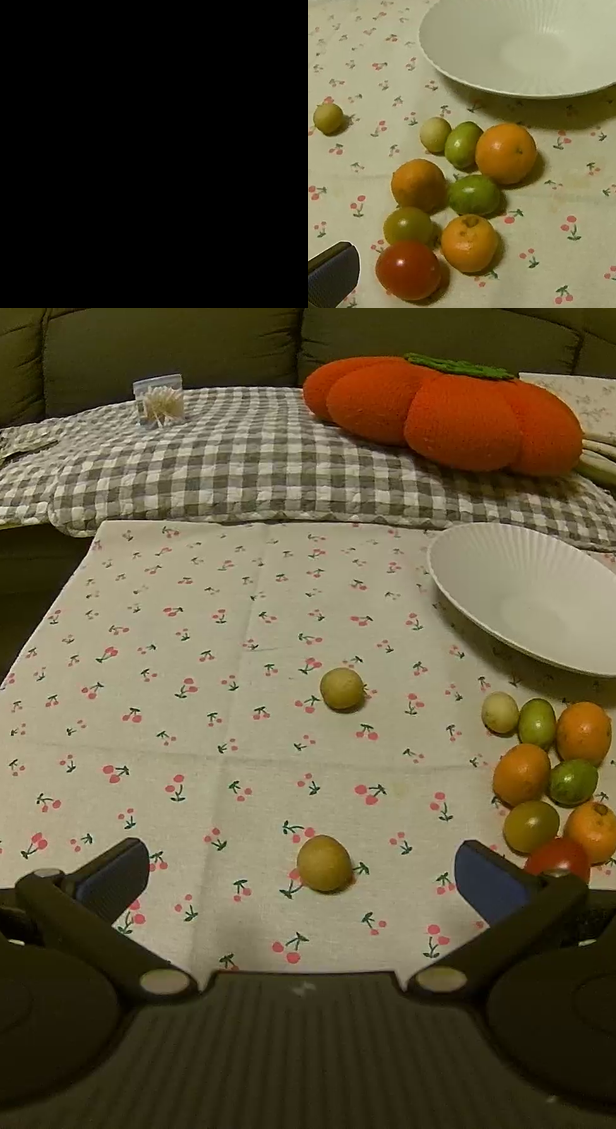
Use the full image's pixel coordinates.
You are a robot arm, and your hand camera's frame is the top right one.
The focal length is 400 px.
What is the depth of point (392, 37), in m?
0.418
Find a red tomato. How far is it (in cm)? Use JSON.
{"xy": [410, 270], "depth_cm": 21.3}
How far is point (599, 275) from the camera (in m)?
0.228
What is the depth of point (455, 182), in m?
0.284
